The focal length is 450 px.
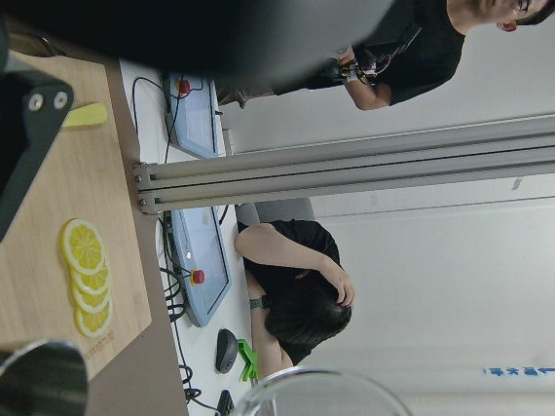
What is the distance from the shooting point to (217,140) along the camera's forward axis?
1208 mm

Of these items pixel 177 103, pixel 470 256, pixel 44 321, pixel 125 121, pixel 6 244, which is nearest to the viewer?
pixel 6 244

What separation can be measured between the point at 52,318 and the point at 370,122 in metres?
2.165

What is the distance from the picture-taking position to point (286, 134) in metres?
2.488

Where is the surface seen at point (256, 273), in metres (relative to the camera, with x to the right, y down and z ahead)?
(-0.065, 0.203, 1.403)

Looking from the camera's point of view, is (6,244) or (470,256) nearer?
(6,244)

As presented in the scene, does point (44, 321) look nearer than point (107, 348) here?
Yes

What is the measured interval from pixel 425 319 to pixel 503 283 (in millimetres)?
457

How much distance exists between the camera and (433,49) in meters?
1.468

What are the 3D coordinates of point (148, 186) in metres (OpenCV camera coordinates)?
(-0.170, -0.028, 0.593)

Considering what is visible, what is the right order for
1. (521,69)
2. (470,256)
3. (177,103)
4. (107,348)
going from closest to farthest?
(107,348) < (177,103) < (521,69) < (470,256)

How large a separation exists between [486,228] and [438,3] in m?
1.348

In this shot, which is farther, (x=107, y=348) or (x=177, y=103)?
(x=177, y=103)

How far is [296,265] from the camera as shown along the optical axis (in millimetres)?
1296

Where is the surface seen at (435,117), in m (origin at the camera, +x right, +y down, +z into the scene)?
(0.813, -0.466, 2.316)

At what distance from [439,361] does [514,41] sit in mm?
1754

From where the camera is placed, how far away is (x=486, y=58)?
2205 millimetres

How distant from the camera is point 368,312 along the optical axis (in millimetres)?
2630

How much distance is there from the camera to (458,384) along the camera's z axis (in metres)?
2.306

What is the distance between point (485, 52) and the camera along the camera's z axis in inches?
86.55

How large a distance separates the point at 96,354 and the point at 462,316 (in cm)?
242.9

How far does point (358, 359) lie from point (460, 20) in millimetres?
1927

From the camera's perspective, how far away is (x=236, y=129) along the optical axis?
254.1cm
